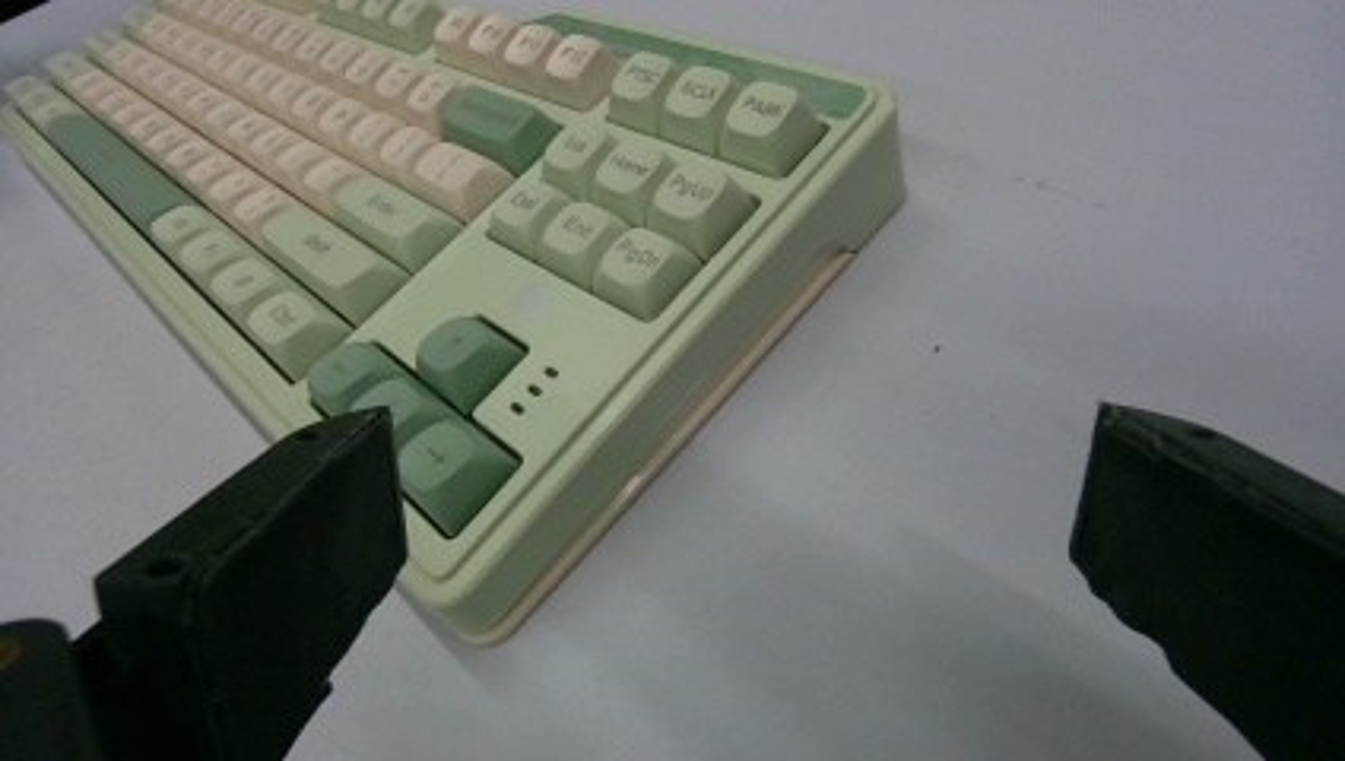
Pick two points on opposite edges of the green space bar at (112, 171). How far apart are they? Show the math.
Real size ~ 1.7 cm
Endpoints: (99, 186), (134, 149)
Size in pixels = sqrt((134 - 99)**2 + (186 - 149)**2) = 51 px
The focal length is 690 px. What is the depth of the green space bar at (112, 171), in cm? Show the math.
Depth = focal length * real size / size in pixels = 690 * 1.7 / 51 = 23.0 cm
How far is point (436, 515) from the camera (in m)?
0.126
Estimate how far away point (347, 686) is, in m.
0.136
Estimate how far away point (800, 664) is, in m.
0.121
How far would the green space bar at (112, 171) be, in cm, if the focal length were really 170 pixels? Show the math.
Depth = focal length * real size / size in pixels = 170 * 1.7 / 51 = 5.7 cm
